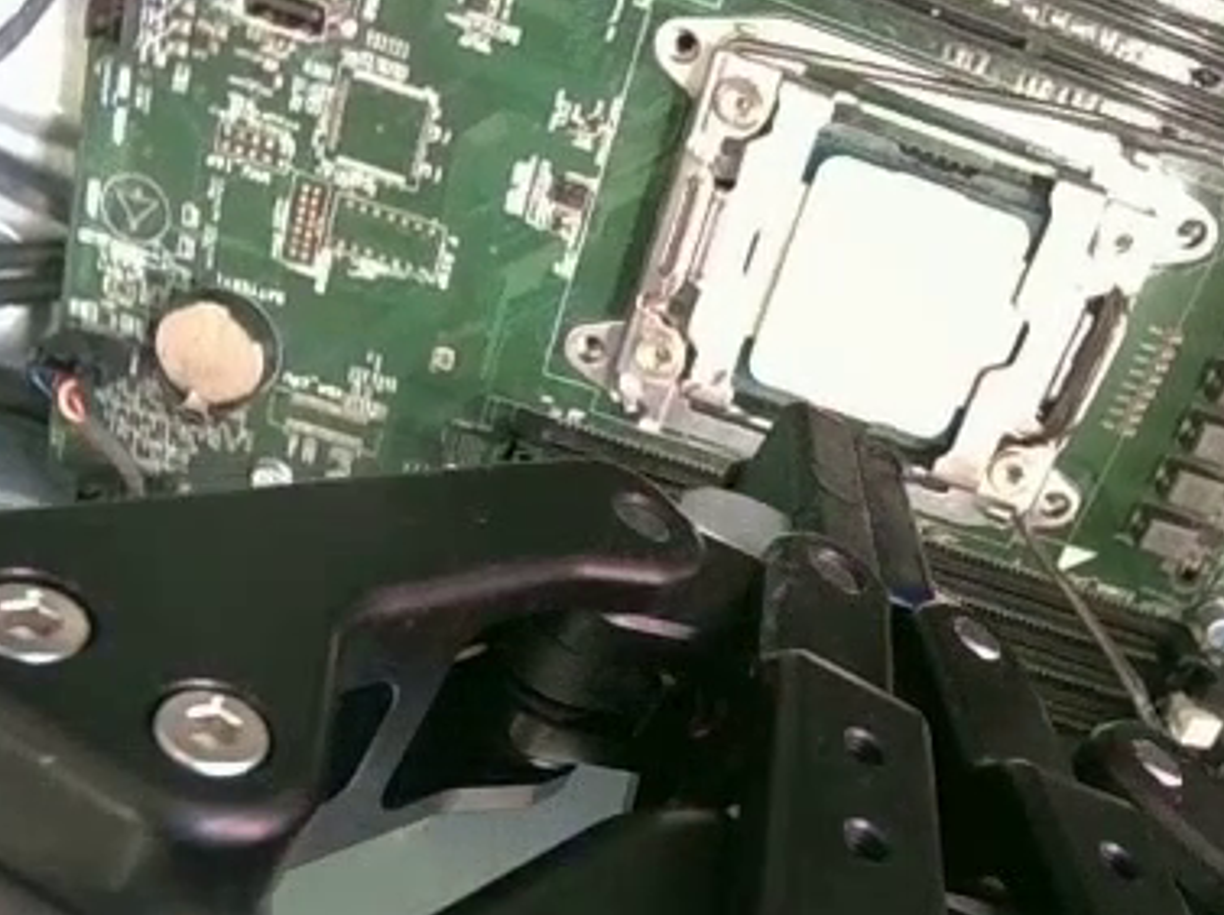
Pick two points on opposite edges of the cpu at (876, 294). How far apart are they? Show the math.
True size: about 4.6 cm
Endpoints: (781, 259), (1015, 345)
Size in pixels = sqrt((1015 - 781)^2 + (345 - 259)^2) = 249 px
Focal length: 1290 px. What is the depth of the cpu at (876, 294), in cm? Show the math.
Depth = focal length * true size / size in pixels = 1290 * 4.6 / 249 = 23.8 cm
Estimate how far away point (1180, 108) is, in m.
0.220
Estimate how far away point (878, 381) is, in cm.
23.7
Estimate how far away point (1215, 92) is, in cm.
21.8
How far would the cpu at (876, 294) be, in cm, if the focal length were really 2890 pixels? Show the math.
Depth = focal length * true size / size in pixels = 2890 * 4.6 / 249 = 53.4 cm
